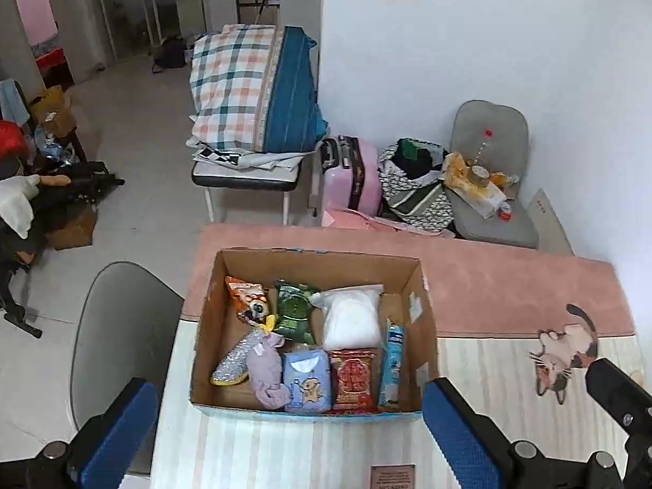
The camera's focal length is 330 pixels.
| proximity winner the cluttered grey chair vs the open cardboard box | the open cardboard box |
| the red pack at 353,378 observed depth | 481 millimetres |
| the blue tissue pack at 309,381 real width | 73 millimetres |
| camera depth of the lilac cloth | 463 millimetres |
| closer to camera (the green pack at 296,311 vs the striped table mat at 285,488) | the striped table mat |
